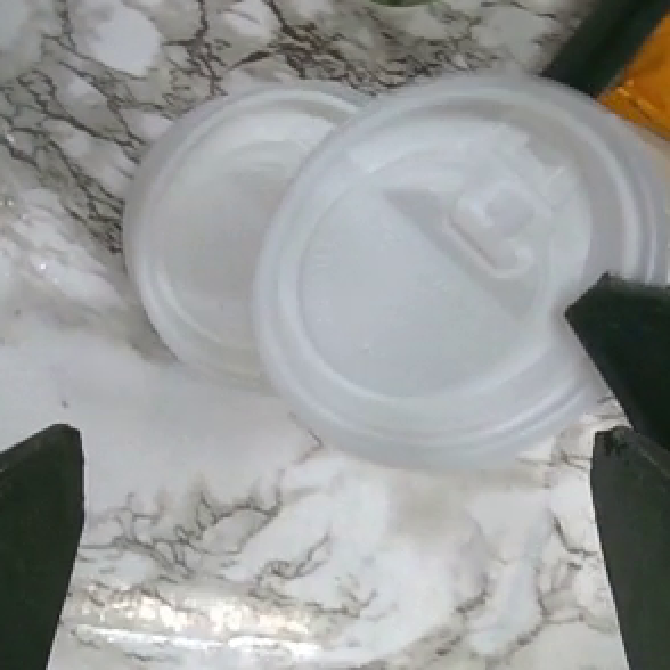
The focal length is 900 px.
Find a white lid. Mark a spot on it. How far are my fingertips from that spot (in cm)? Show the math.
Where the fingertips would meet: at (337, 447), depth ≈ 14.9 cm
White lid: at (431, 244), depth ≈ 19.6 cm
Forward = object depth - fingertip depth = 19.6 - 14.9 = 4.7 cm
Right of the fingertips ≈ 1.9 cm
Down from the fingertips ≈ -3.8 cm
Total distance = √(forward² + right² + down²) = √(4.7² + 1.9² + (-3.8)²) = 6.3 cm
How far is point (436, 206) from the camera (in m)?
0.19
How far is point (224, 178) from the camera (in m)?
0.25
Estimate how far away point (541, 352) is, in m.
0.21
